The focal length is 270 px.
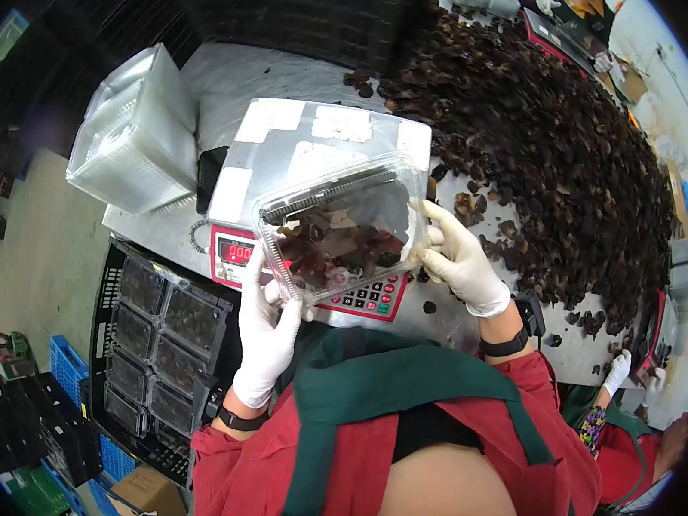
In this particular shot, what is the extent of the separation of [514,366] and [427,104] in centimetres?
50.2

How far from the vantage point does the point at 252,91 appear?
479 mm

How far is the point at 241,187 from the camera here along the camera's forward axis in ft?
1.11

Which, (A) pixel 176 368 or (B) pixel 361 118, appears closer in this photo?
(B) pixel 361 118

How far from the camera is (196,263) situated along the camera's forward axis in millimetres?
436

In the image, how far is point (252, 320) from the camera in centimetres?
25.6

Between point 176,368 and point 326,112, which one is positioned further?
point 176,368

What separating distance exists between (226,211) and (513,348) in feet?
1.41

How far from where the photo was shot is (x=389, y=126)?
0.35m

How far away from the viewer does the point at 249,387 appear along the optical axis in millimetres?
266

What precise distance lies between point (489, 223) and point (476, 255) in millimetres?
246

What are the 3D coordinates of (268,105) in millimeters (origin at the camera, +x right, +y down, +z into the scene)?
(-117, -240, 354)

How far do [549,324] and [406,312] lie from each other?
14.13 inches

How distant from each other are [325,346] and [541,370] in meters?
0.33

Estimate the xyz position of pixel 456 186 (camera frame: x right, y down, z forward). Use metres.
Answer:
(0.215, -0.136, 0.460)

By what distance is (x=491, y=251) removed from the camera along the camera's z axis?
0.43 meters

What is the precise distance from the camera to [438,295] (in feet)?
1.45

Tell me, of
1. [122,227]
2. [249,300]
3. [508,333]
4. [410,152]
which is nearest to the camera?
[249,300]

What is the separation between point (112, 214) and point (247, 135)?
17.03 inches

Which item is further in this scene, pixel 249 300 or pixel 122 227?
pixel 122 227

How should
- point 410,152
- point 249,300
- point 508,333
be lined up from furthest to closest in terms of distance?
point 410,152 > point 508,333 > point 249,300

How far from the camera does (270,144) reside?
13.62 inches

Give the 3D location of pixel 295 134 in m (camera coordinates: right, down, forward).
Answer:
(-0.069, -0.179, 0.349)
